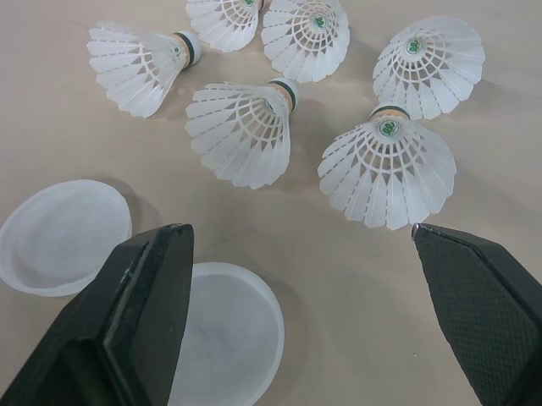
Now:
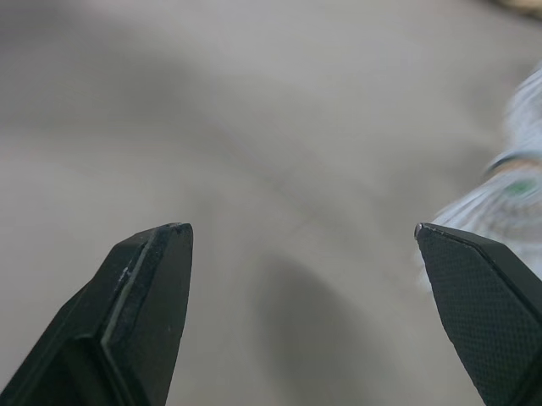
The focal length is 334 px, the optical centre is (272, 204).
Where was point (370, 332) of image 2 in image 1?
[62, 117]
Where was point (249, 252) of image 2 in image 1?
[21, 96]
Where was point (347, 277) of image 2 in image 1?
[67, 102]
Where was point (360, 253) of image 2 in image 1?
[80, 93]
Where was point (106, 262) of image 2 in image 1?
on the gripper
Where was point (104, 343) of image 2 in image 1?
on the gripper
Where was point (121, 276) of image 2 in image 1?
on the gripper
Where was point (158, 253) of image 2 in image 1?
on the gripper
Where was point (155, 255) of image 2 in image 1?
on the gripper
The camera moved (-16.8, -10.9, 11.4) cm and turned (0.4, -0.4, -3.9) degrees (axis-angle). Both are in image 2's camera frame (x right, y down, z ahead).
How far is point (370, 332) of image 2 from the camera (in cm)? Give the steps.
Match in image 1: (62, 117)
Lens distortion: small
With the camera's turn undone = (62, 117) rotated by (-0.4, 0.4, 3.9) degrees = (72, 106)
Parallax in x = 72 - 370 = -298 px
Pixels from centre = 72 - 272 = -200 px
Depth = (focal length * move right - pixels from centre * move ahead) / parallax = (334 * (-16.8) - (-200) * 11.4) / (-298) = (-5611.2 - (-2280)) / (-298) = -3331.2 / (-298) = 11.2 cm
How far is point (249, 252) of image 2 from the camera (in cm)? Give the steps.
Match in image 1: (21, 96)
Lens distortion: small
With the camera's turn undone = (21, 96) rotated by (-0.4, 0.4, 3.9) degrees = (33, 83)
Parallax in x = 33 - 249 = -216 px
Pixels from centre = 33 - 272 = -239 px
Depth = (focal length * move right - pixels from centre * move ahead) / parallax = (334 * (-16.8) - (-239) * 11.4) / (-216) = (-5611.2 - (-2724.6)) / (-216) = -2886.6 / (-216) = 13.4 cm
